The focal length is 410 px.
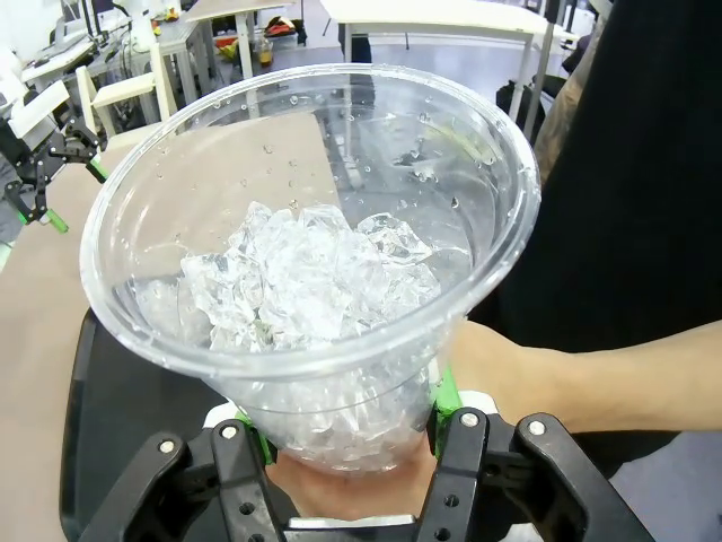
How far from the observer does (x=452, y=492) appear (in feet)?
0.256

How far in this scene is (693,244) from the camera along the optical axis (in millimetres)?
205

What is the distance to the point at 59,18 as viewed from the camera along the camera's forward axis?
174.0cm

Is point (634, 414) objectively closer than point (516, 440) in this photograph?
No

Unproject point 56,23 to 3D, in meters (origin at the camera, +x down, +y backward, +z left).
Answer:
(-1.692, -1.739, 2.015)

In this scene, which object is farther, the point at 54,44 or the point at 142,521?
the point at 54,44

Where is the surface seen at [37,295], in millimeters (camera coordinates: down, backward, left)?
(24, -477, 488)

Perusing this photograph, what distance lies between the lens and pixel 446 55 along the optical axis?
3323 mm

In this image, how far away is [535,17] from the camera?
5.373 feet

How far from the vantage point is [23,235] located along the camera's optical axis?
0.565 meters

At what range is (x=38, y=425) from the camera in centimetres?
34.6

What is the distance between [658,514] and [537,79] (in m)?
1.706

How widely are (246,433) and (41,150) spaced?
0.477 meters

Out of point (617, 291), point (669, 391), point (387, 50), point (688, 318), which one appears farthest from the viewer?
point (387, 50)

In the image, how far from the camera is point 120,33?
181.4cm

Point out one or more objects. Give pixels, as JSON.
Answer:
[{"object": "clear plastic cup", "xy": [304, 283]}]

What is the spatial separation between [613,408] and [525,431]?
0.134m

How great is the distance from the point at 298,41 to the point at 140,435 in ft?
12.856
